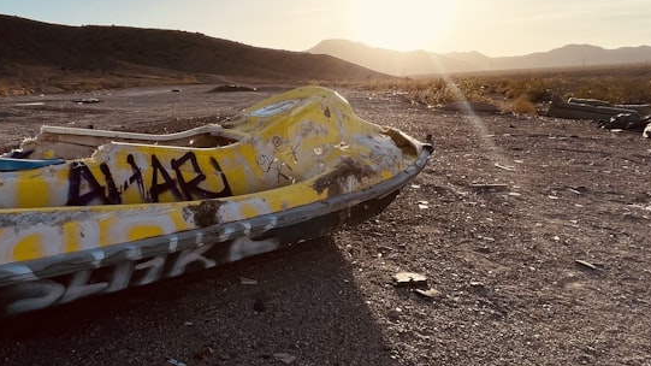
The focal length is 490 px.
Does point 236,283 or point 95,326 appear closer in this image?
point 95,326

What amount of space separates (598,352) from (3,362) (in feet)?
11.1

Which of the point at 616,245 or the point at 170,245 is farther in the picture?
the point at 616,245

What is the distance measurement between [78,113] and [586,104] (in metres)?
15.8

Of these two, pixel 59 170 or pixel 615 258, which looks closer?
pixel 59 170

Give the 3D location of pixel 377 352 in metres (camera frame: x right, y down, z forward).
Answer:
(0.28, 0.98, 2.80)

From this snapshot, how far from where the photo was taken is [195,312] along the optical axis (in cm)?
305

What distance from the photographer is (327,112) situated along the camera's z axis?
178 inches

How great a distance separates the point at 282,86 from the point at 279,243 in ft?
124

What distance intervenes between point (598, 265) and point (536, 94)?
18.5 meters

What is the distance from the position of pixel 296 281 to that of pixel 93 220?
63.2 inches

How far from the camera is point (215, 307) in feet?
10.3

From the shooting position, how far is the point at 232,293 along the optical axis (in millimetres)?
3342

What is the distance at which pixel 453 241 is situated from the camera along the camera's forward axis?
473 centimetres

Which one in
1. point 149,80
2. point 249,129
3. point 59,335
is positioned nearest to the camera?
point 59,335

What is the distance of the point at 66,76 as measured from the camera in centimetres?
4605

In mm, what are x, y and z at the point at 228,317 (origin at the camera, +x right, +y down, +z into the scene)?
(-637, 866, 3024)

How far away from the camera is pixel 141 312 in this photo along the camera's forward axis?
2986 millimetres

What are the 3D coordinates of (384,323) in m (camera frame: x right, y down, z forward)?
(0.36, 0.91, 3.14)

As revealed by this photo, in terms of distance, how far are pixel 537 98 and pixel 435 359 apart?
67.1 feet

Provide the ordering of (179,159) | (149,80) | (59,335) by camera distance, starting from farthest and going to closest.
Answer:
(149,80) > (179,159) > (59,335)

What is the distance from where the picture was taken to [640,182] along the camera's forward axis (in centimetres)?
742

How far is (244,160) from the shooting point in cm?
381
